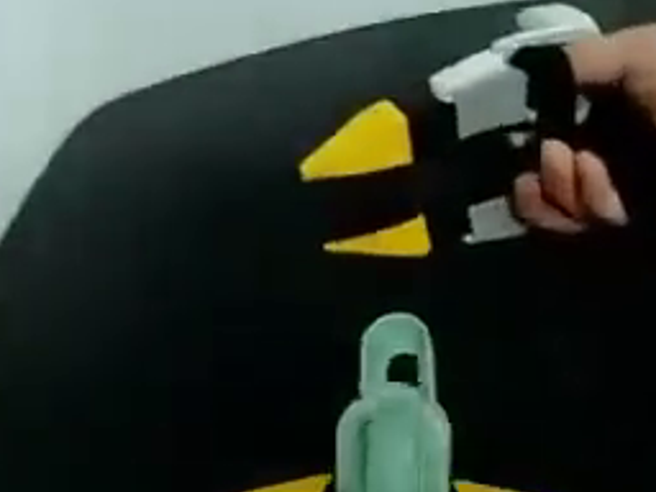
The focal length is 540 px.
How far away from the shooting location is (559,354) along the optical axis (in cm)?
22.3

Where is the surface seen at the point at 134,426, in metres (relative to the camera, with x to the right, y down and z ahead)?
(-0.105, 0.096, 0.266)

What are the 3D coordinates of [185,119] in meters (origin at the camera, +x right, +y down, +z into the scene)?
(-0.137, -0.119, 0.495)

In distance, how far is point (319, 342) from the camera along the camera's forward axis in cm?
27.0

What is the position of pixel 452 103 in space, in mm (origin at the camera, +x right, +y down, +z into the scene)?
(55, -64, 234)

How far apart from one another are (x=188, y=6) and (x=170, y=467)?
46.9 centimetres

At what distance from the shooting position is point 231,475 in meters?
0.23

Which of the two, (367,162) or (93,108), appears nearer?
(367,162)

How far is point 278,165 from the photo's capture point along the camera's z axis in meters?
0.39

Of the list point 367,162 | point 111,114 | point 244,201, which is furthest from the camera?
point 111,114

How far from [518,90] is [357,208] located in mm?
130

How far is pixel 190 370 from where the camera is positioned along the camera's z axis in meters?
0.28

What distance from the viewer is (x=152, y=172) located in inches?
17.40

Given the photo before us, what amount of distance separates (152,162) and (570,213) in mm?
350

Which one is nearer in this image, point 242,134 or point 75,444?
point 75,444

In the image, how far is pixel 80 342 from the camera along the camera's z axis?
325 mm

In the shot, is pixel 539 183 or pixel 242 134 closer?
pixel 539 183

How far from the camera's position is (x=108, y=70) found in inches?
23.27

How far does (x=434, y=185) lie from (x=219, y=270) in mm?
142

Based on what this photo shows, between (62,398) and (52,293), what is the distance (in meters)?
0.10

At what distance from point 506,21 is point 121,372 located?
0.44m

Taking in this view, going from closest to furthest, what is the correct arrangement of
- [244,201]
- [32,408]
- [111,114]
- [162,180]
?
1. [32,408]
2. [244,201]
3. [162,180]
4. [111,114]

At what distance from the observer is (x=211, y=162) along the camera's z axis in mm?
423
